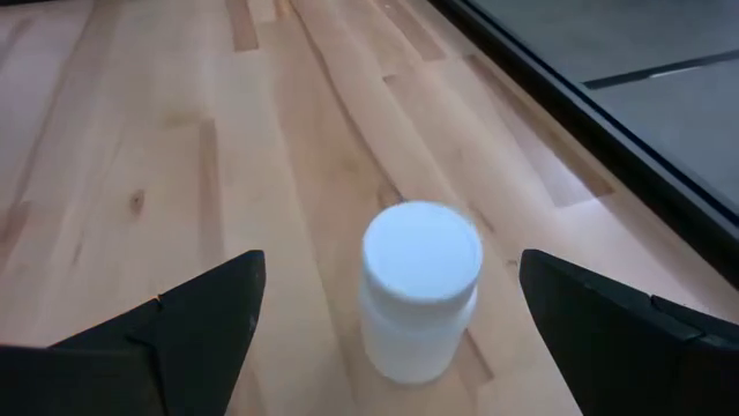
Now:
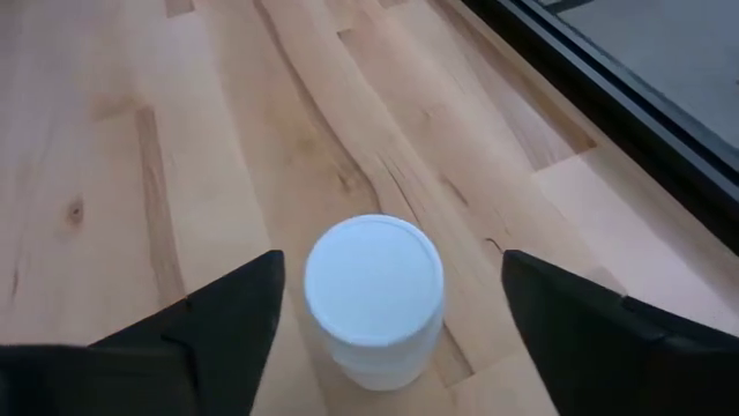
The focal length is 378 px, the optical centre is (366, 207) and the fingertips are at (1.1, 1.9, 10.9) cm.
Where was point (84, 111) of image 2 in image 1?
[155, 119]
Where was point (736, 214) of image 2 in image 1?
[736, 253]
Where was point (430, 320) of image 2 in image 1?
[464, 292]
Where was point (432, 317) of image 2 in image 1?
[467, 289]
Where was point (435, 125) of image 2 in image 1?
[467, 162]
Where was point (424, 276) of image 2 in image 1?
[466, 252]
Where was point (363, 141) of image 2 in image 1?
[400, 168]
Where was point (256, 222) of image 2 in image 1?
[299, 227]
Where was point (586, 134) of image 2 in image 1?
[605, 182]
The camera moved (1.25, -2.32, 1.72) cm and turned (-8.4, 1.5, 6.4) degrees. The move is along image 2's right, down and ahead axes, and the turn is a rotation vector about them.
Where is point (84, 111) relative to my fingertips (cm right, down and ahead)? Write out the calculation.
Match in image 1: (155, 119)
Lens distortion: small
With the camera's turn undone = (155, 119) rotated by (8.4, -1.5, -6.4) degrees = (120, 83)
Shift in x = 120 - 84 = 36 px
Pixels from centre = 120 - 366 = -246 px
Depth = (focal length · move right - pixels from centre · move ahead) / shift = (378 · 1.25 - (-246) · 1.72) / 36 = (472.5 - (-423.12)) / 36 = 895.62 / 36 = 24.9 cm
Right of the camera ≈ -18.9 cm
Down from the camera ≈ -6.4 cm
From the fingertips = (right, down, depth) - fingertips = (-18.9, -6.4, 24.9) - (1.1, 1.9, 10.9) = (-20.0, -8.3, 14.0) cm
Is that point where the fingertips would close? no
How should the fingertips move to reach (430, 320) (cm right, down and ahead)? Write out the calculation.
Match in image 1: (464, 292)
Lens distortion: small
With the camera's turn undone = (464, 292) rotated by (8.4, -1.5, -6.4) degrees = (457, 224)
Shift in y = 224 - 320 = -96 px
Pixels from centre = 224 - 207 = 17 px
Depth = (focal length · move down - pixels from centre · move ahead) / shift = (378 · (-2.32) - 17 · 1.72) / (-96) = (-876.96 - 29.24) / (-96) = -906.2 / (-96) = 9.4 cm
Right of the camera = (x - centre x) · depth / focal length = (430 - 366) · 9.4 / 378 = 1.6 cm
Down from the camera = (y - centre y) · depth / focal length = (320 - 207) · 9.4 / 378 = 2.8 cm
From the fingertips = (right, down, depth) - fingertips = (1.6, 2.8, 9.4) - (1.1, 1.9, 10.9) = (0.5, 0.9, -1.5) cm
Is that point where the fingertips would close? yes
